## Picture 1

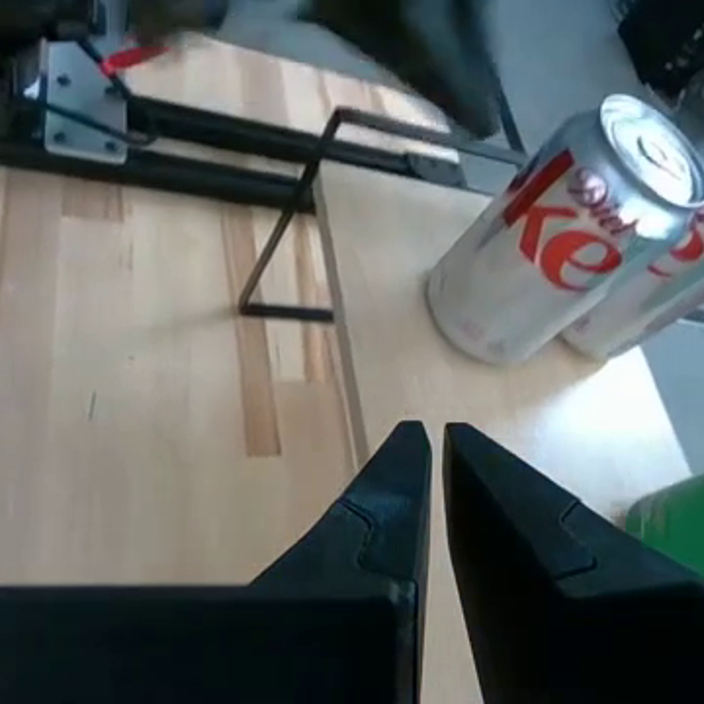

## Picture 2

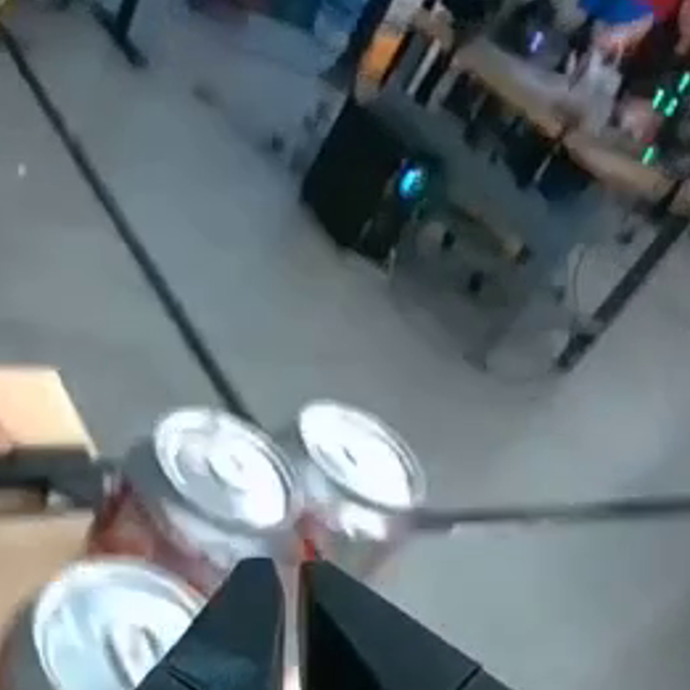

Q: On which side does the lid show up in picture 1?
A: right
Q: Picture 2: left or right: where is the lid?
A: left
